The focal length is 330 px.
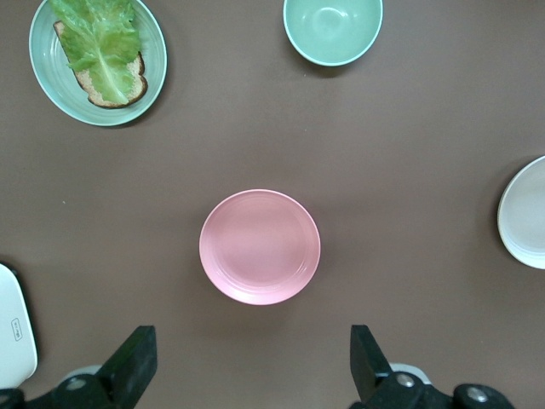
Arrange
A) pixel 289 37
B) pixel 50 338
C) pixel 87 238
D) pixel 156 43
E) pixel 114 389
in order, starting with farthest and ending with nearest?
pixel 50 338 → pixel 87 238 → pixel 156 43 → pixel 289 37 → pixel 114 389

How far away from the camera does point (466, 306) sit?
0.585 m

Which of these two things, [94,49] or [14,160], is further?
[14,160]

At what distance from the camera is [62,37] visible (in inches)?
18.64

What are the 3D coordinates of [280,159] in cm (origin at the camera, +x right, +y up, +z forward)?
(0.9, 7.8, 53.4)

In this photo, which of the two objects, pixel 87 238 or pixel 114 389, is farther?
pixel 87 238

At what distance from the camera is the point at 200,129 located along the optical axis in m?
0.524

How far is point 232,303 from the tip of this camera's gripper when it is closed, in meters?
0.440

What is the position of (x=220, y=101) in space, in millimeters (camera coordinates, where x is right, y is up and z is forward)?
(-86, 166, 515)

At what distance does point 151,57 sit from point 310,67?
0.242 meters

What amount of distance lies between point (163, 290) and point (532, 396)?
0.716 m

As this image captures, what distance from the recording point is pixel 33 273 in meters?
0.573

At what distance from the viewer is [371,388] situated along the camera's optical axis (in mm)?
114

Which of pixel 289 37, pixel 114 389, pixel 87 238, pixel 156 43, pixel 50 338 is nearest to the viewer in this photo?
pixel 114 389

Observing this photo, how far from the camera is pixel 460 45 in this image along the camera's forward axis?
19.62 inches

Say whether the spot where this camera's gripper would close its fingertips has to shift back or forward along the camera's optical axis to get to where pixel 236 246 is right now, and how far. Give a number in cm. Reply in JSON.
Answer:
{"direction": "forward", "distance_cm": 39.6}

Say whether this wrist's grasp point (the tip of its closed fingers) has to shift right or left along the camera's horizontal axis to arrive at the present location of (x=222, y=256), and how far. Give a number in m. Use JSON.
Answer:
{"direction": "left", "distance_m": 0.079}

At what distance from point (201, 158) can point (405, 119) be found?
1.088ft

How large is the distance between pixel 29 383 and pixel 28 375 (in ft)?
0.202

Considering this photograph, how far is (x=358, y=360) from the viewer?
5.21 inches

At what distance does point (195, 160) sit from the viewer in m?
0.534

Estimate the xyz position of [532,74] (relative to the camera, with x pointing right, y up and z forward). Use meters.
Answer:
(0.398, 0.207, 0.507)

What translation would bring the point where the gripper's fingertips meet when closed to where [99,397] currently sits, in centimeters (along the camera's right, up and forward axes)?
(-4.2, 0.6, -6.8)

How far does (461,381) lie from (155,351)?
66.9 cm

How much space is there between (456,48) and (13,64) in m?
0.679

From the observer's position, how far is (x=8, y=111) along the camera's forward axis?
51.8 centimetres

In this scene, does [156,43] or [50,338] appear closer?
[156,43]
